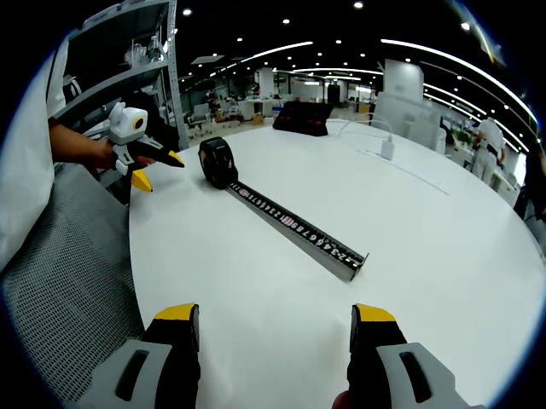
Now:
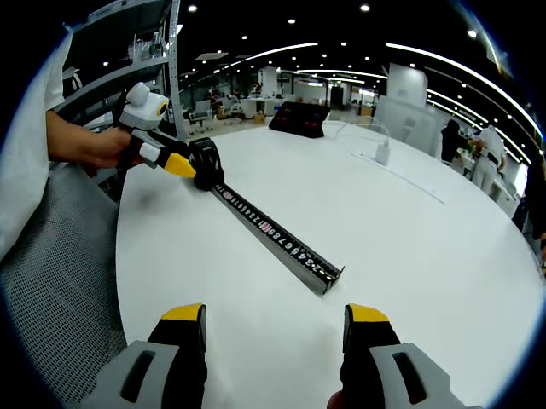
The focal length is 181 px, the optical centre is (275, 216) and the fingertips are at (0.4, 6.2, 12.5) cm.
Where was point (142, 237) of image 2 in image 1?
[155, 237]
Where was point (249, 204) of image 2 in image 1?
[268, 201]
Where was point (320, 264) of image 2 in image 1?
[345, 253]
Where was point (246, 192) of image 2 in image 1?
[263, 189]
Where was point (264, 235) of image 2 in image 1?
[287, 229]
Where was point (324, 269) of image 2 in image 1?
[350, 257]
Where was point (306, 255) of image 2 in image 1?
[331, 245]
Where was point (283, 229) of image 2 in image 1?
[306, 222]
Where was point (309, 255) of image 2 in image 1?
[333, 245]
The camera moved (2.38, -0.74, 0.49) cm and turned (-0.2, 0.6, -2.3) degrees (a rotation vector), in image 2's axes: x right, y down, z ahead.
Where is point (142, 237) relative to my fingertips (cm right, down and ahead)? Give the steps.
In image 1: (155, 237)
Lens distortion: too large to triangulate
Estimated depth ≈ 21.0 cm
Right of the camera ≈ -19.3 cm
Down from the camera ≈ 3.1 cm
Offset = (right, down, depth) − fingertips = (-19.3, 3.1, 21.0) − (0.4, 6.2, 12.5) = (-19.7, -3.1, 8.5) cm
Would closing now pinch that exact spot? no
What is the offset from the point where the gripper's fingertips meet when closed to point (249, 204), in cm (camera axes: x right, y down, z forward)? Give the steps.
In image 1: (268, 201)
Lens distortion: small
Corrected for the turn = (268, 201) rotated by (0.2, -0.6, 2.3) degrees = (267, 200)
Disparity in x = 267 − 249 = 18 px
Pixels from centre = 267 − 275 = -8 px
Depth = (focal length × move right − pixels from centre × move ahead) / disparity = (181 × 2.38 − (-8) × 0.49) / 18 = (430.78 − (-3.92)) / 18 = 434.7 / 18 = 24.1 cm
Right of the camera = (x − centre x) × depth / focal length = (249 − 275) × 24.1 / 181 = -3.5 cm
Down from the camera = (y − centre y) × depth / focal length = (204 − 216) × 24.1 / 181 = -1.6 cm
Offset = (right, down, depth) − fingertips = (-3.5, -1.6, 24.1) − (0.4, 6.2, 12.5) = (-3.9, -7.8, 11.6) cm
Would closing now pinch that exact spot? no
